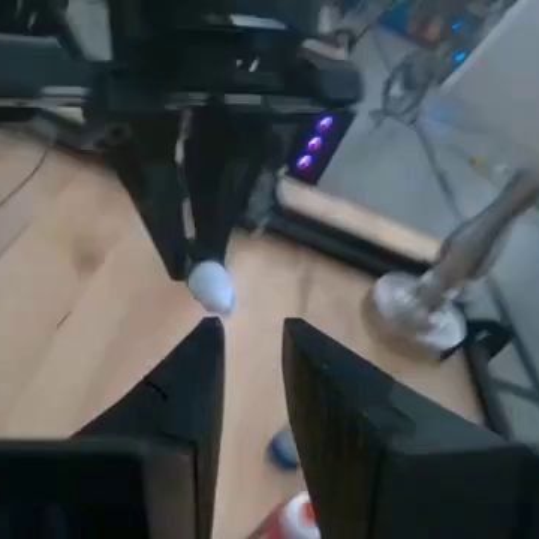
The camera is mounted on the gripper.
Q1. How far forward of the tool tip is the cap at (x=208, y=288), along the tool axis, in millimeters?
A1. 92

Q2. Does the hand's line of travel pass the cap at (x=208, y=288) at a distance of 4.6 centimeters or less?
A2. yes

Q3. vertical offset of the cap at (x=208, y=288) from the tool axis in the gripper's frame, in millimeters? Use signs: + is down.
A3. 25

